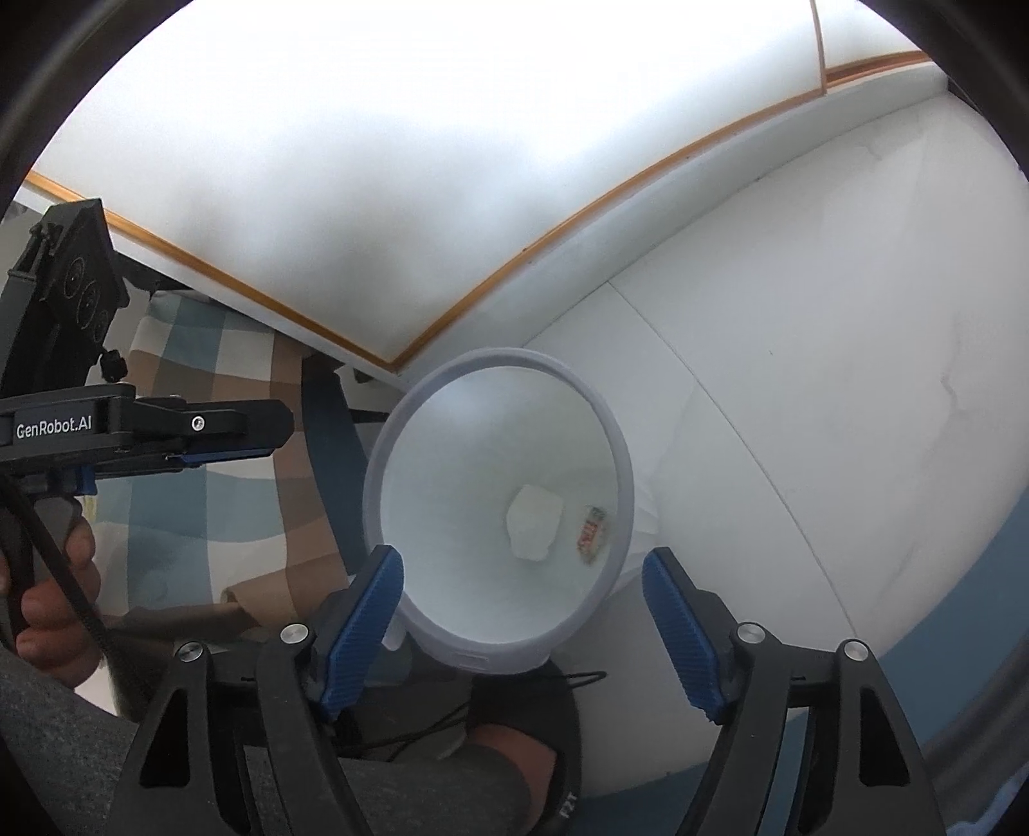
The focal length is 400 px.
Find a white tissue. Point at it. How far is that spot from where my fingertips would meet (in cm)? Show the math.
Where the fingertips would meet: at (527, 555), depth ≈ 12.9 cm
White tissue: at (534, 515), depth ≈ 41.4 cm
Ahead = object depth - fingertip depth = 41.4 - 12.9 = 28.5 cm
Right of the fingertips ≈ 1.0 cm
Down from the fingertips ≈ 3.6 cm
Distance = sqrt(ahead^2 + right^2 + down^2) = sqrt(28.5^2 + 1.0^2 + 3.6^2) = 28.7 cm
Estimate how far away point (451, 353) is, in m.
0.475
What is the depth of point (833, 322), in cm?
33.5
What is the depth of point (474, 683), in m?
0.379
